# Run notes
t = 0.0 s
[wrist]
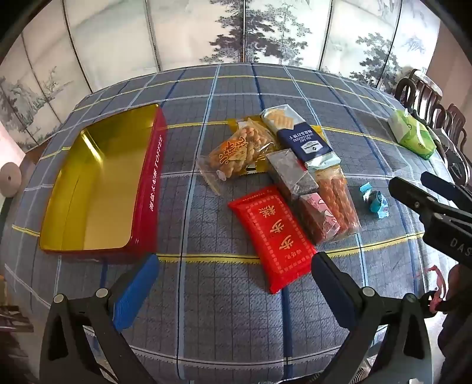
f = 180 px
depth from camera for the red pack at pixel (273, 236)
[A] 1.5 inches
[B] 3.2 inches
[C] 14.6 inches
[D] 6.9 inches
[D]
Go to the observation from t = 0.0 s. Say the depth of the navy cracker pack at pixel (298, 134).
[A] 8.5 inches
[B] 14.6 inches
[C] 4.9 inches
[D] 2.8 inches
[A]
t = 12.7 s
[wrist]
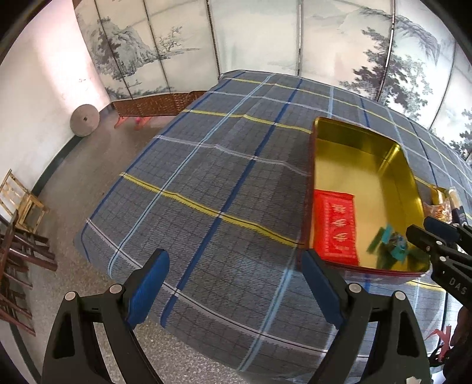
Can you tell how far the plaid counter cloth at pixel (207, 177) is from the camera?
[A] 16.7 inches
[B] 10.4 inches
[B]
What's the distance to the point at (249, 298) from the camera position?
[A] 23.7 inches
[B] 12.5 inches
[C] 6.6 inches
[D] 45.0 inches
[C]
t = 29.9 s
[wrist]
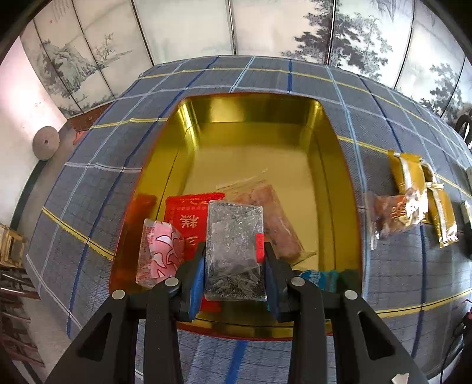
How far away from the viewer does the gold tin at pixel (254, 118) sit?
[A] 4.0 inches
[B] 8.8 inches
[B]
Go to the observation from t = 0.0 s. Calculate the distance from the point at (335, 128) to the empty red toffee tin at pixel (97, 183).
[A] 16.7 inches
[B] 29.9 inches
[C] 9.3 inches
[A]
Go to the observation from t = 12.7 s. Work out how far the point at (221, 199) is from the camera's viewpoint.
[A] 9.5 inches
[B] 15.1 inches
[A]
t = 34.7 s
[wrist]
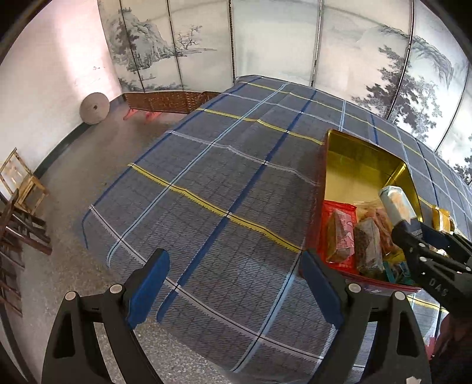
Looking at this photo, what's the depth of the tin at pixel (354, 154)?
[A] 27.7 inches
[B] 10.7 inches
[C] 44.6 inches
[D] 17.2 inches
[B]
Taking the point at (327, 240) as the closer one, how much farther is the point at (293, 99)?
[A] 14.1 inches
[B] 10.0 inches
[B]
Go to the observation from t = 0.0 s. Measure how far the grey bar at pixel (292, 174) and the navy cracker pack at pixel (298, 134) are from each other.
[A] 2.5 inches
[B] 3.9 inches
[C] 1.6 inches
[A]
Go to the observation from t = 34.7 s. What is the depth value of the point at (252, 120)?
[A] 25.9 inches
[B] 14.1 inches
[B]
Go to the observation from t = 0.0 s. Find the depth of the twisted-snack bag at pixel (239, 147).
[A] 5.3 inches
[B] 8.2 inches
[B]
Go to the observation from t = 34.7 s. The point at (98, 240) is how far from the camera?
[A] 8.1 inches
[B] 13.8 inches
[A]
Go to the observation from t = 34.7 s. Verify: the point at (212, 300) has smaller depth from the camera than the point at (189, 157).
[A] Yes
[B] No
[A]
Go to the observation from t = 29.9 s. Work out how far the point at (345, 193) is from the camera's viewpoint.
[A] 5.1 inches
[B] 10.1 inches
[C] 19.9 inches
[A]
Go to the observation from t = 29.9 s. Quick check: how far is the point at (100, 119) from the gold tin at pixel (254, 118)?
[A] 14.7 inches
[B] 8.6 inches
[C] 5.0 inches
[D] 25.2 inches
[A]
